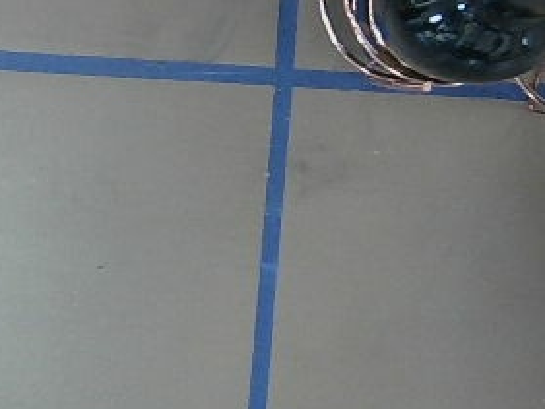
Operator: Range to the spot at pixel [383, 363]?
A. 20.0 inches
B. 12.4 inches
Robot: A. 20.0 inches
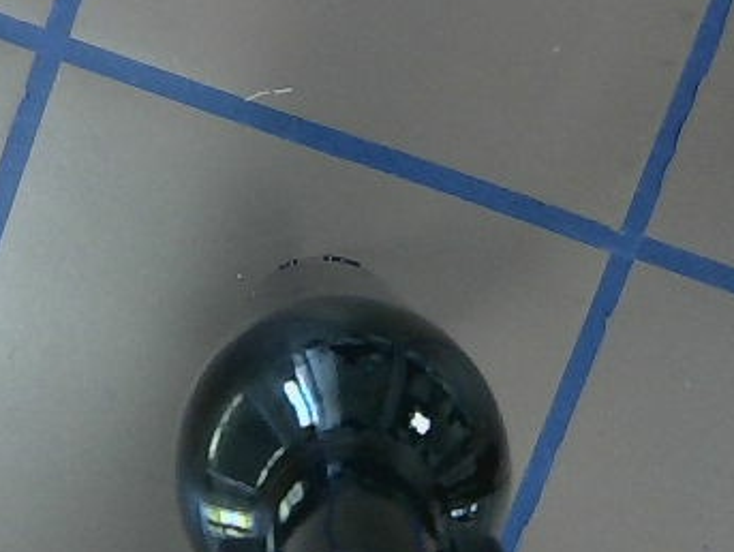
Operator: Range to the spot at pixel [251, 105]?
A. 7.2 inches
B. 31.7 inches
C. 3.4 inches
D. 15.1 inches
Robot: D. 15.1 inches
